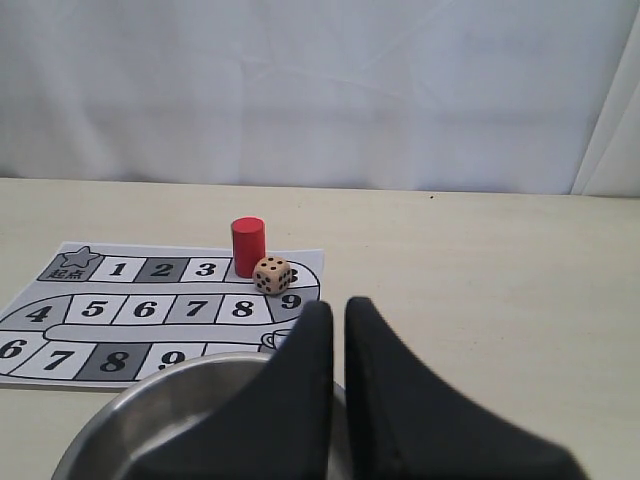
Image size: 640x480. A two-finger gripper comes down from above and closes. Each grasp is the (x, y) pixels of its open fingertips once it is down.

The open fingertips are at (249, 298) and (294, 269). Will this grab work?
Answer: Yes

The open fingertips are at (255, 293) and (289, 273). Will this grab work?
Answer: Yes

